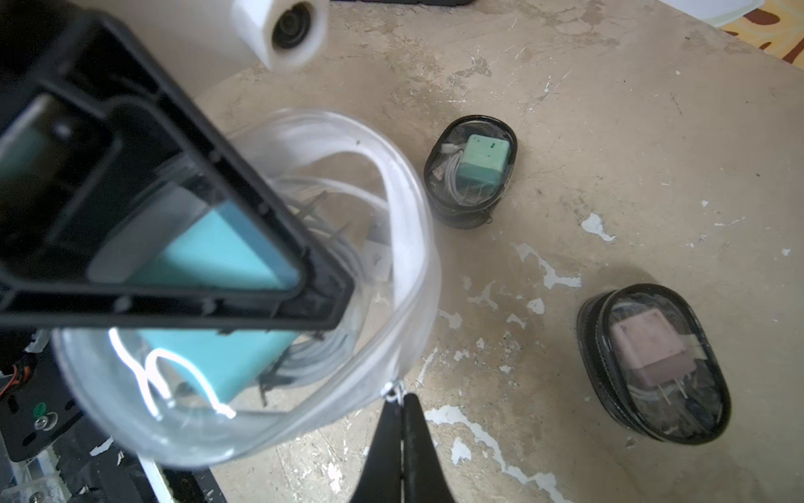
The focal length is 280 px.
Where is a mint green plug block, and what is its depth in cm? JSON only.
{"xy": [481, 166], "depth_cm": 26.7}
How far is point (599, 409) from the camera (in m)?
0.223
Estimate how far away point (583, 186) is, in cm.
28.8
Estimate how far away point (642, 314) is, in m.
0.215
